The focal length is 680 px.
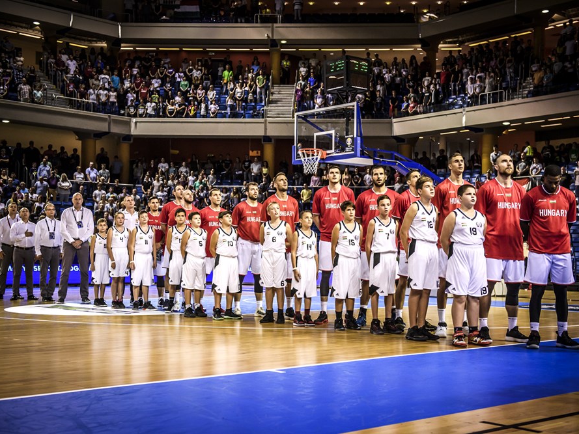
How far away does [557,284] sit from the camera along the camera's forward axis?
8.70 meters

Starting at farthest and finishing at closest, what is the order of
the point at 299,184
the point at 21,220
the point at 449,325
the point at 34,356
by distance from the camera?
the point at 299,184 → the point at 21,220 → the point at 449,325 → the point at 34,356

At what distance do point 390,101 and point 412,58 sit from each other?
2894mm

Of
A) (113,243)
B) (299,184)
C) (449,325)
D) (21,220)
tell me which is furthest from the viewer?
(299,184)

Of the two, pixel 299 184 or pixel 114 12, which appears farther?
pixel 114 12

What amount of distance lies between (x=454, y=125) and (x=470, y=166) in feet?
6.54

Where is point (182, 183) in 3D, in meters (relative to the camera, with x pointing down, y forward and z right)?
(-1.39, 27.86, -4.42)

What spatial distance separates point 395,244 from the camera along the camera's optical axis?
1035 cm

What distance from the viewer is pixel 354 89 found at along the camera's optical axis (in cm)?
1902

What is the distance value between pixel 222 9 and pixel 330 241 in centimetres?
2669

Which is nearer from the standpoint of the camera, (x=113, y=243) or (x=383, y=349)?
(x=383, y=349)

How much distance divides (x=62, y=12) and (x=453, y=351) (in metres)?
29.2

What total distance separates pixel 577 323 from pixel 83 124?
2492cm

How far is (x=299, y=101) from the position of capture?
1209 inches

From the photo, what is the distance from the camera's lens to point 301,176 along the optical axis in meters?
28.7

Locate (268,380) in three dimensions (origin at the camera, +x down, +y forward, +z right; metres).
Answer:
(1.58, 6.54, -0.20)

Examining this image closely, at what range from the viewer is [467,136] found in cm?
3454

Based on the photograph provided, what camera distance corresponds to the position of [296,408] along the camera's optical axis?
5425mm

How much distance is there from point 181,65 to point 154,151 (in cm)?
498

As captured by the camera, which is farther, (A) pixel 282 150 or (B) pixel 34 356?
(A) pixel 282 150

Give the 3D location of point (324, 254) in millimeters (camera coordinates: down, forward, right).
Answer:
(641, 11642, 607)

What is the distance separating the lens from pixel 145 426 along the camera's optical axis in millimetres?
4877

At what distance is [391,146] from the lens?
3631 centimetres
